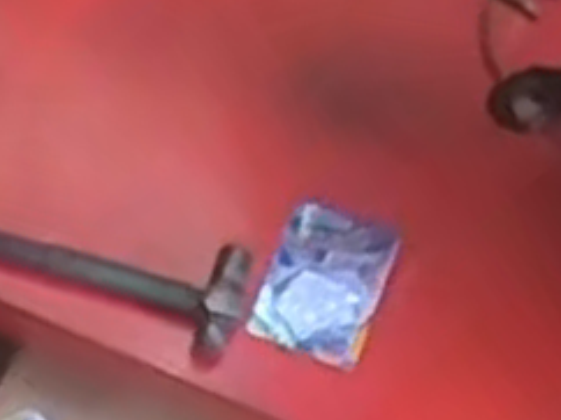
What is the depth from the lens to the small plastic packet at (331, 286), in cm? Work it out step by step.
Opposite edges: (346, 211), (292, 352)
True size across the line of sight ≈ 12.9 cm
Size in pixels = √((346 - 292)² + (352 - 211)²) = 151 px
Focal length ≈ 1570 px
Distance from the camera = focal length × true size / size in pixels = 1570 × 12.9 / 151 = 134.1 cm
